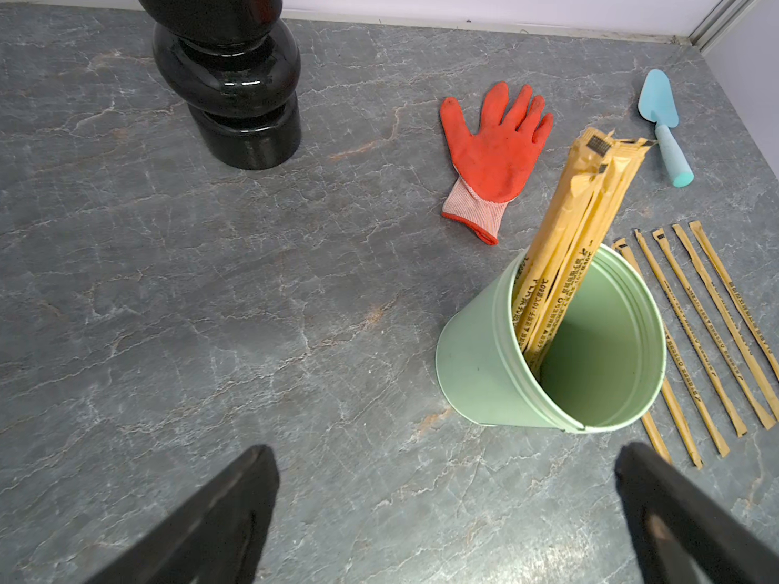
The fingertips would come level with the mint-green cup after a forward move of 3.8 in.
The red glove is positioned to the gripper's right.
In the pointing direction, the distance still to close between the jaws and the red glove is 14.5 in.
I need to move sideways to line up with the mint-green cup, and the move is 1.4 in right.
